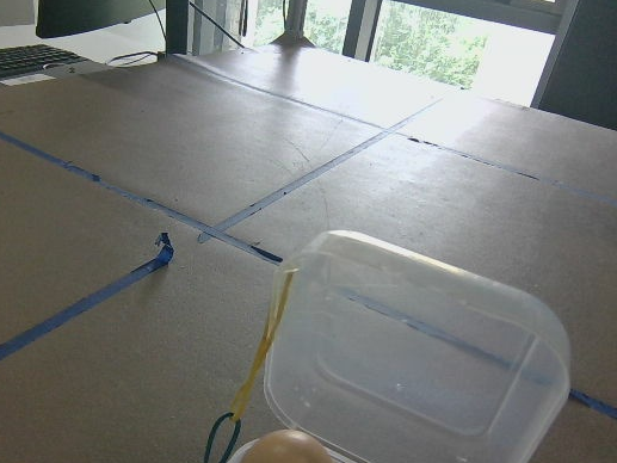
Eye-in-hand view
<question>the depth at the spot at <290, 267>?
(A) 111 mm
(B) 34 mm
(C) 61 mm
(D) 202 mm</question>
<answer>D</answer>
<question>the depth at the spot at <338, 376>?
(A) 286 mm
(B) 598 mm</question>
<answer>A</answer>
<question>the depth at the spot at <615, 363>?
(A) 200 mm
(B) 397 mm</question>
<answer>B</answer>
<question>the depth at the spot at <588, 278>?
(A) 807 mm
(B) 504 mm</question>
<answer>B</answer>
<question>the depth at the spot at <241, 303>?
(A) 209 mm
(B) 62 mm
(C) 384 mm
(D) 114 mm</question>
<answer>C</answer>
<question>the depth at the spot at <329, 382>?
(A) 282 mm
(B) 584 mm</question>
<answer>A</answer>
